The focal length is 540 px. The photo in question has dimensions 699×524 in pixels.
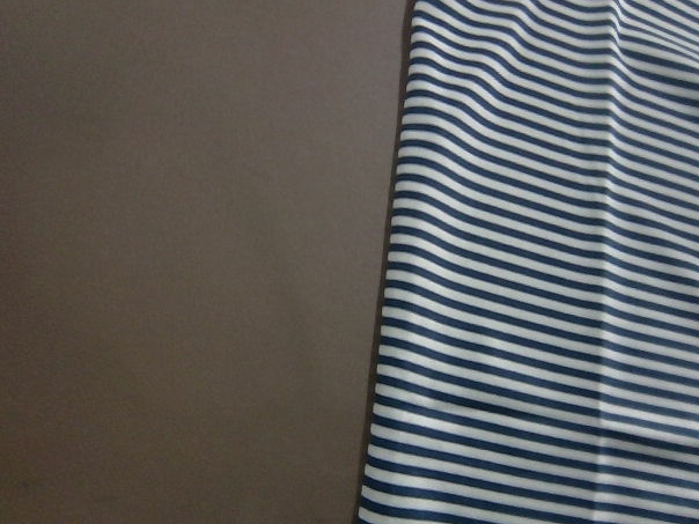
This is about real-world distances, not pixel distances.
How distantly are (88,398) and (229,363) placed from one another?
0.135 feet

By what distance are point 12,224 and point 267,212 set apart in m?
0.076

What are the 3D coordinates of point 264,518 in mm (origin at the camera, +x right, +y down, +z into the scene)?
(-26, 77, 160)

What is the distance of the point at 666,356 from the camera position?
8.15 inches

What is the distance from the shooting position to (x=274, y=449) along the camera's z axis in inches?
6.47

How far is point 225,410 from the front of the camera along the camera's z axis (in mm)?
163

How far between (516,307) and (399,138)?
0.243 ft

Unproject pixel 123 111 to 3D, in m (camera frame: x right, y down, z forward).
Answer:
(-0.072, -0.048, 0.172)

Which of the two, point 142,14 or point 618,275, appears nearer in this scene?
point 142,14

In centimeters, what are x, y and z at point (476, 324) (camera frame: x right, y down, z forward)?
(4.4, 2.2, 18.8)

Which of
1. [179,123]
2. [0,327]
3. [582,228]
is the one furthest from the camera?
[582,228]

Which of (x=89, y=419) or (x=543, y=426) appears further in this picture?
(x=543, y=426)

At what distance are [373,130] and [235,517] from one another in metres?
0.133

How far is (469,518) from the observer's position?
6.77 inches

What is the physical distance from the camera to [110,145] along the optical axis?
16.9 cm

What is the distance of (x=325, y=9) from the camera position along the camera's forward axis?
0.633 feet

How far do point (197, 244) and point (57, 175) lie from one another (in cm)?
4.7

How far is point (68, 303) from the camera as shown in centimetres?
15.8

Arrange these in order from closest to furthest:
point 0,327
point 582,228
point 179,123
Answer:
1. point 0,327
2. point 179,123
3. point 582,228

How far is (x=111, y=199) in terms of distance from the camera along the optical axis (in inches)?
6.54

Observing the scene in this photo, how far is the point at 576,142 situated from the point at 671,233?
54mm

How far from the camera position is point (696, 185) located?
0.227 metres

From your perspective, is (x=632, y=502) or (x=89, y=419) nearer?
(x=89, y=419)
